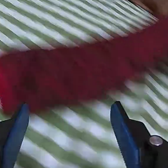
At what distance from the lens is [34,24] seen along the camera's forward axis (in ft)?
0.988

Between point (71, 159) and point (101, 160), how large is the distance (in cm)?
3.2

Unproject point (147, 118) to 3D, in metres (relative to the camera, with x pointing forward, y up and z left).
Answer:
(0.247, -0.051, -0.092)

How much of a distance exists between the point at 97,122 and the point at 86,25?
20.3 cm

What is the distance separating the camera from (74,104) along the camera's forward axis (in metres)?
0.228

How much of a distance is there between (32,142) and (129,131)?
12.4cm

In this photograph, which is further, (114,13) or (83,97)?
(114,13)

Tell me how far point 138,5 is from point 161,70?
254 millimetres

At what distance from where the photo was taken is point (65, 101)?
0.221 metres

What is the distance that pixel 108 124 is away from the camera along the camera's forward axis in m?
0.224

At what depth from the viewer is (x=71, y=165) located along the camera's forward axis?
17.9 centimetres

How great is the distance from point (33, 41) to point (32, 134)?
0.154m

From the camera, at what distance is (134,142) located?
0.085 meters

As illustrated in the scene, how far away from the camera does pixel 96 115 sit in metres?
0.228

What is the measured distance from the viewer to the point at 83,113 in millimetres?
225

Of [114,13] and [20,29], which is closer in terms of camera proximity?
[20,29]

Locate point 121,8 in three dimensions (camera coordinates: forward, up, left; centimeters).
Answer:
(44.4, 19.8, -10.4)

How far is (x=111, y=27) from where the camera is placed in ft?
1.194

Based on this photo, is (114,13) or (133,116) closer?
(133,116)

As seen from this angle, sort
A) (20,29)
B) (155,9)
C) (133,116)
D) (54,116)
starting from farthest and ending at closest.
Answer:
(155,9), (20,29), (133,116), (54,116)

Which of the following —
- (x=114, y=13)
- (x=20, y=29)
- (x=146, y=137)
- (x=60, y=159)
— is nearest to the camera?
(x=146, y=137)

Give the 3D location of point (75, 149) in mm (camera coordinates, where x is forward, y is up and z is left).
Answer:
(193, -74, 9)

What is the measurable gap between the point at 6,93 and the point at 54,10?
0.223 meters
